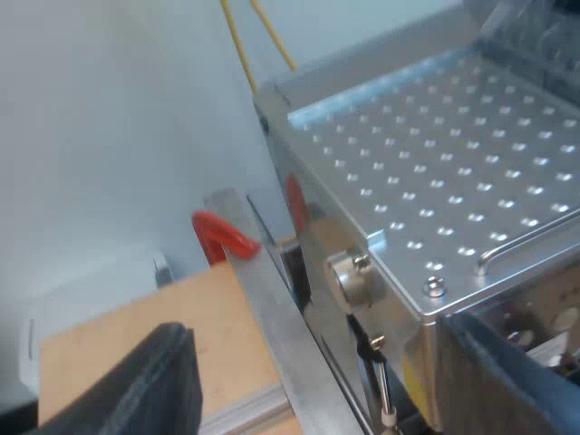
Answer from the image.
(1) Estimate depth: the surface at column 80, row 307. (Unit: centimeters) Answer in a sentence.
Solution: The surface at column 80, row 307 has a depth from the camera of 87.9 centimeters.
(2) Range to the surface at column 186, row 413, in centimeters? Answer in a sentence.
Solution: In camera coordinates, the surface at column 186, row 413 has a depth of 10.9 centimeters.
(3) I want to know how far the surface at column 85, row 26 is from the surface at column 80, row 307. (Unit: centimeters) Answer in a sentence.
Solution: Measured point to point, the surface at column 85, row 26 and the surface at column 80, row 307 are 42.3 centimeters apart.
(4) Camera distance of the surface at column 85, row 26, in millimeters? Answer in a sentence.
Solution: The estimated depth of the surface at column 85, row 26 from the camera is 730 millimeters.
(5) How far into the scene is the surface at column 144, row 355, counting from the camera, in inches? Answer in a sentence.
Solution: The camera sees the surface at column 144, row 355 at a depth of 3.9 inches.
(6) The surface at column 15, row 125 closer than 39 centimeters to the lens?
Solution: No.
